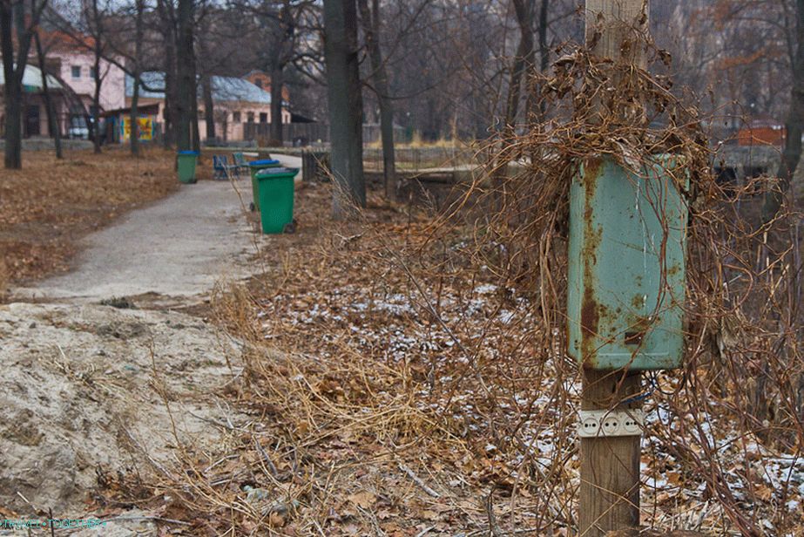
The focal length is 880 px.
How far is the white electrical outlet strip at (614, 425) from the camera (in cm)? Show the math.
Edge pixels: (576, 424), (643, 422)
True size ≈ 22.3 cm
Apparent size = √((643 - 576)² + (424 - 422)²) = 67 px
Depth = focal length · true size / apparent size = 880 · 22.3 / 67 = 292.9 cm
